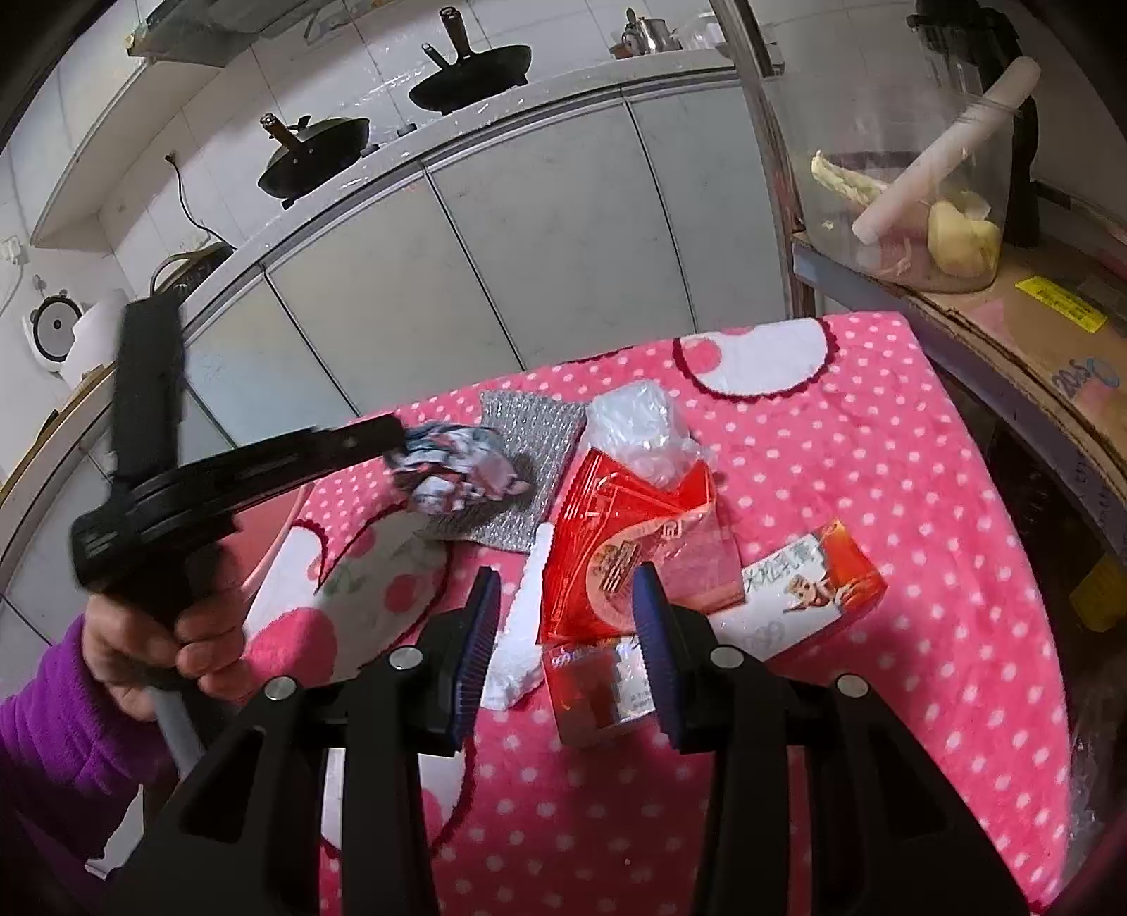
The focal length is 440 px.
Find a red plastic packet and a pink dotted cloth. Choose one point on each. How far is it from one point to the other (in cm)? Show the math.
Red plastic packet: pixel (616, 523), depth ≈ 19.5 cm
Pink dotted cloth: pixel (557, 828), depth ≈ 12.6 cm
Gap across the image ≈ 11.9 cm
Depth gap = 19.5 - 12.6 = 6.9 cm
Distance = √(gap across the image² + depth gap²) = √(11.9² + 6.9²) = 13.8 cm
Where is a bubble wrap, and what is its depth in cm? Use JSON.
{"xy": [537, 428], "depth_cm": 29.4}
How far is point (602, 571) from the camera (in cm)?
17.9
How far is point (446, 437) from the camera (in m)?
0.222
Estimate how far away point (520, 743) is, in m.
0.159
